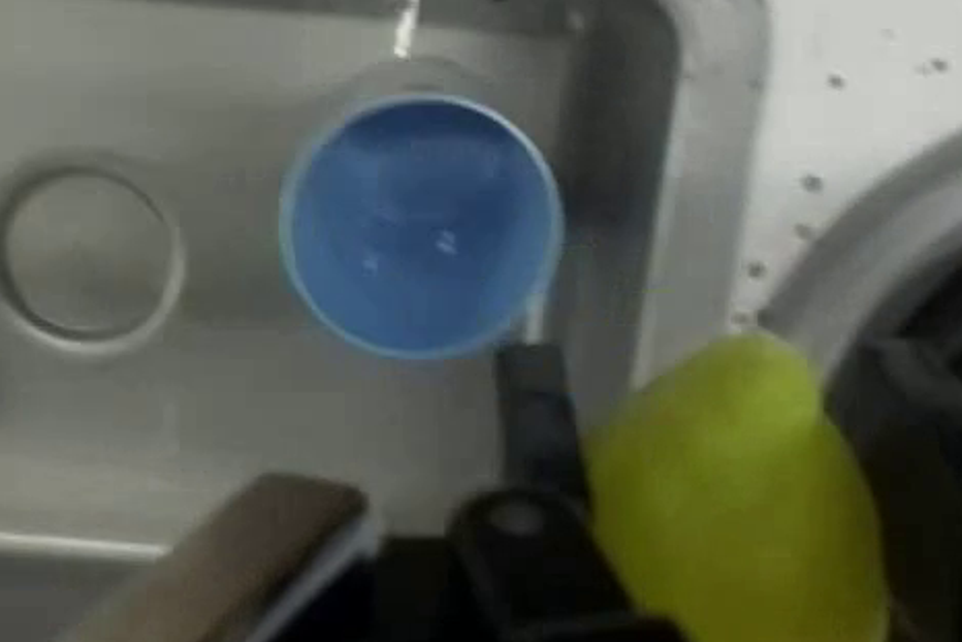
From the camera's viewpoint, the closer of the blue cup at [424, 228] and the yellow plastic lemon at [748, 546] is the yellow plastic lemon.
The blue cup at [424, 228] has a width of 5.0 centimeters.
